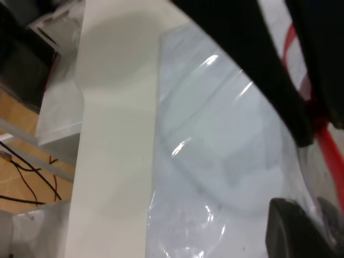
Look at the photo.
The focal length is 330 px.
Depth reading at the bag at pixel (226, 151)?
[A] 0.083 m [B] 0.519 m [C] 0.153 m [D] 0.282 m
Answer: [D]
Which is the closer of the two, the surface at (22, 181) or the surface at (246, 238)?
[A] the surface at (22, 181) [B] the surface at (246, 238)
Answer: [B]
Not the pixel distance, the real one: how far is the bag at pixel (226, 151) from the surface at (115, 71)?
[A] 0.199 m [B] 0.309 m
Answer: [A]
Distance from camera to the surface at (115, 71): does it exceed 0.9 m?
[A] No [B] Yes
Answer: [A]
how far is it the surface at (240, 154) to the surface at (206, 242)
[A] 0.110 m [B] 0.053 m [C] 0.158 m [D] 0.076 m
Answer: [D]
